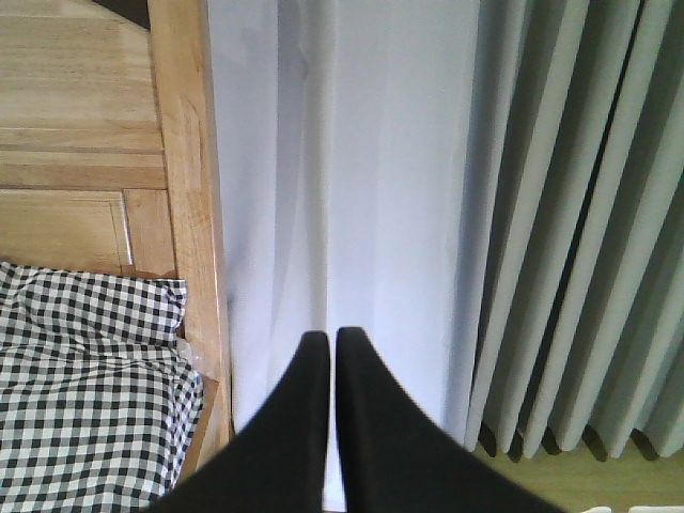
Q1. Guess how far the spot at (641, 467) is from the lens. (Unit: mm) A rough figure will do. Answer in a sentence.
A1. Looking through the camera, the spot at (641, 467) is about 1267 mm away.

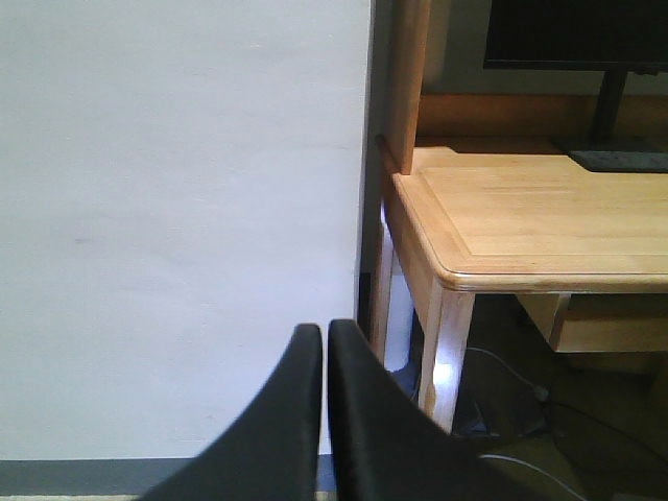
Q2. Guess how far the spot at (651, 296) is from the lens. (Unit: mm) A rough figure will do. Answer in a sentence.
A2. Looking through the camera, the spot at (651, 296) is about 593 mm away.

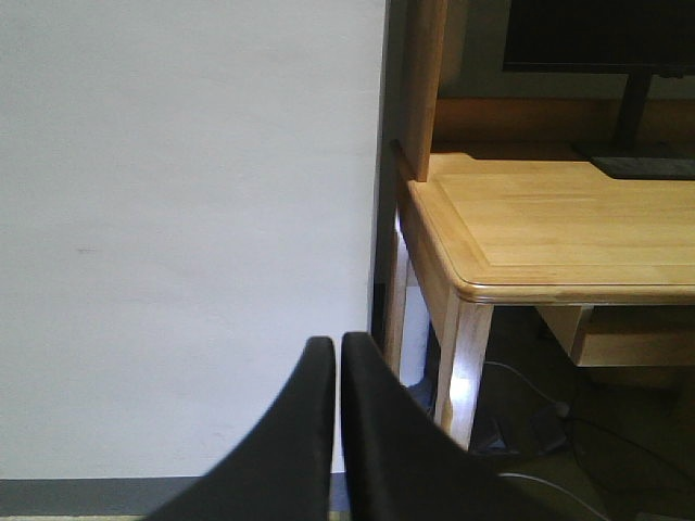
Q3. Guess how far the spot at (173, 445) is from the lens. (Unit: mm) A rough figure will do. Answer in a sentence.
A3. Looking through the camera, the spot at (173, 445) is about 1015 mm away.

